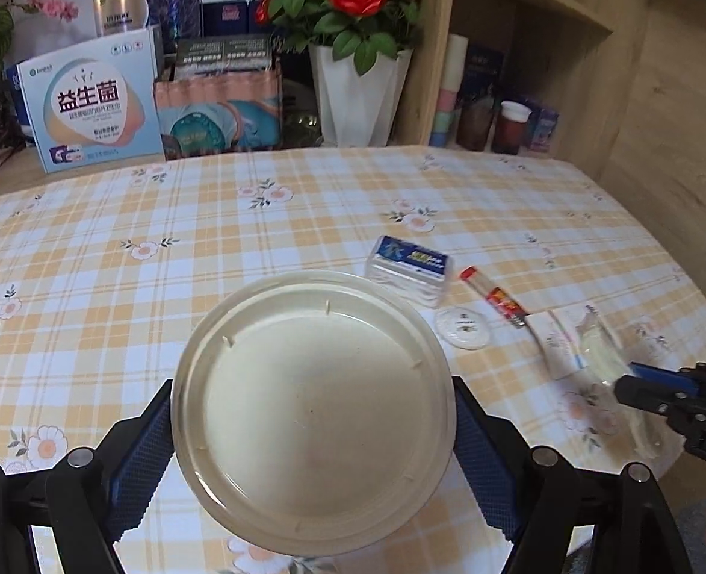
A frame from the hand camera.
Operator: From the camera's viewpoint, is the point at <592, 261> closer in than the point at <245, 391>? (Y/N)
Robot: N
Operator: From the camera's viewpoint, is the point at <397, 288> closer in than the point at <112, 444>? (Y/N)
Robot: N
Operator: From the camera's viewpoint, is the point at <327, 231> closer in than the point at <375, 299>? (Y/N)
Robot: N
